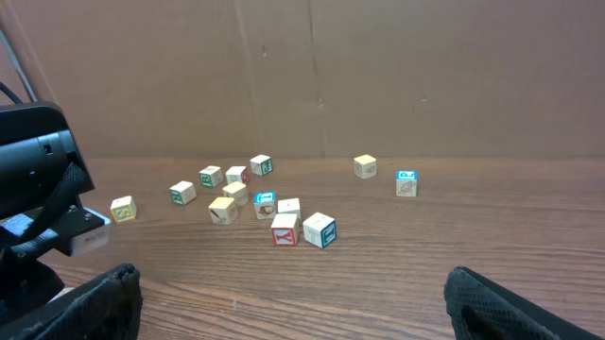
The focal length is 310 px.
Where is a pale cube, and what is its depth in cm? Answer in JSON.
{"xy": [319, 223], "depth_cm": 39.0}
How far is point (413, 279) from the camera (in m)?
0.326
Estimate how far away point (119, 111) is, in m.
0.794
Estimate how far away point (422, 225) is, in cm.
40.8
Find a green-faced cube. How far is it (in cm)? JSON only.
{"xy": [183, 194], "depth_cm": 53.5}
